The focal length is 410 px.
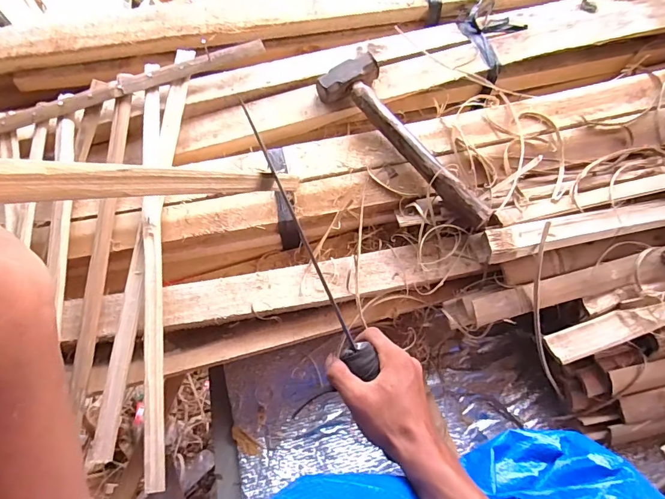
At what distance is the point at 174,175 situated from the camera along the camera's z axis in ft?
0.910

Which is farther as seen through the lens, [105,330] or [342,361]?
[105,330]

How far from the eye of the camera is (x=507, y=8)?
1.964 ft

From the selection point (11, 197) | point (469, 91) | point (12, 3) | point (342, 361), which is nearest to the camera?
point (11, 197)

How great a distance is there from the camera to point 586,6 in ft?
1.943

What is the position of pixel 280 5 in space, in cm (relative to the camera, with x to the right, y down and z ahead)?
(-7.3, -34.4, 58.3)

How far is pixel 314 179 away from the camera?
51.8 cm

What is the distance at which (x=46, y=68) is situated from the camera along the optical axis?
56.9 centimetres

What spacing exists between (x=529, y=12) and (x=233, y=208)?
50.6 centimetres

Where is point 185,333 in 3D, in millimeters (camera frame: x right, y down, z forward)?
(-177, 101, 498)

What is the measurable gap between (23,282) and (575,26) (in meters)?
0.690

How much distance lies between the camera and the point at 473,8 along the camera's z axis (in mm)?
579

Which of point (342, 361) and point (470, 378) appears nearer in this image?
point (342, 361)

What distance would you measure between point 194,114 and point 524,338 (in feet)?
1.750

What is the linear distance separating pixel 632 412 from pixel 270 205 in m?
0.478

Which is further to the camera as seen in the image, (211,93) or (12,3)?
(12,3)

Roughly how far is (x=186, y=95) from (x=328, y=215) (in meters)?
0.243

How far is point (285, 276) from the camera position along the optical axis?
1.649 feet

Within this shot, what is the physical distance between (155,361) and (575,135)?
0.569 meters

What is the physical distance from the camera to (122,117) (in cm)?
52.3

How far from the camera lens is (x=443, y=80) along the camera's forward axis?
1.798ft

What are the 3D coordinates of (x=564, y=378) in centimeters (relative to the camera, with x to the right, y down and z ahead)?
(27.8, 15.4, 49.6)

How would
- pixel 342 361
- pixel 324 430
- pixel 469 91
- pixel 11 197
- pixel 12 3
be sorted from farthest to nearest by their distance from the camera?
pixel 12 3, pixel 469 91, pixel 324 430, pixel 342 361, pixel 11 197
